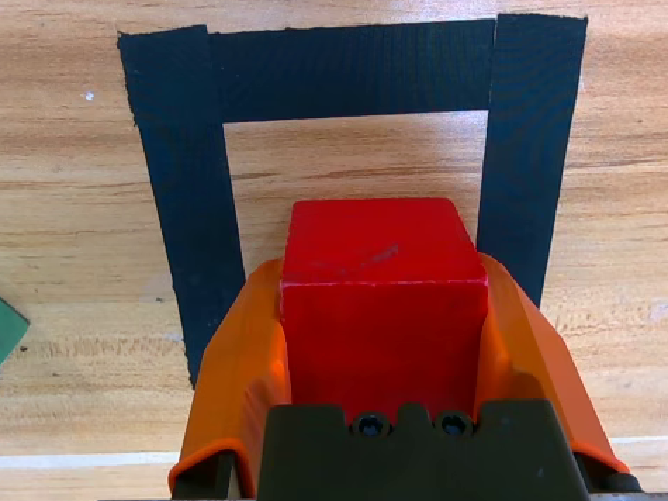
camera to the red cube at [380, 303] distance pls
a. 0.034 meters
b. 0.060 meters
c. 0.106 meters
c
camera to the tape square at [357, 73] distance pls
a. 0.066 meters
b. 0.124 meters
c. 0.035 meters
b
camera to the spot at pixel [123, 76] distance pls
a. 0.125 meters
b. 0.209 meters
a
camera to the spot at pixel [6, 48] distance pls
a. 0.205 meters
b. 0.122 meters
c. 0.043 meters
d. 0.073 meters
b
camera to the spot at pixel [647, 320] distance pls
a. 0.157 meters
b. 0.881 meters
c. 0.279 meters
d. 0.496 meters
a
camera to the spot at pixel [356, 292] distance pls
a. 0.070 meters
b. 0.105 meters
b
